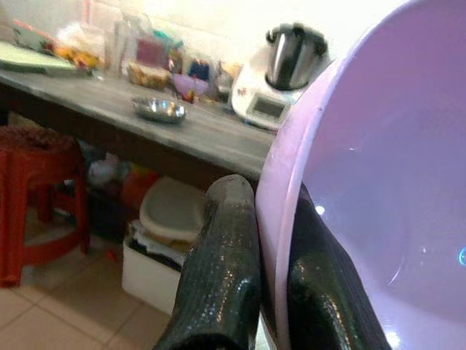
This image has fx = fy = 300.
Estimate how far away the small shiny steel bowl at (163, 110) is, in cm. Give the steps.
Physical span ≈ 12.2 cm
Endpoints: (133, 106), (185, 114)
Span in the image = √((185 - 133)² + (114 - 106)²) = 53 px
Distance = focal length × physical span / span in the image = 300 × 12.2 / 53 = 69.1 cm
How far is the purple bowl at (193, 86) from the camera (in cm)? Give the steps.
Physical span ≈ 13.1 cm
Endpoints: (173, 83), (207, 89)
Span in the image = √((207 - 173)² + (89 - 83)²) = 35 px
Distance = focal length × physical span / span in the image = 300 × 13.1 / 35 = 112.3 cm
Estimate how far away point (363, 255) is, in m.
0.134
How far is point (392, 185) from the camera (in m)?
0.136
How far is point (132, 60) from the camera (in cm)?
109.4
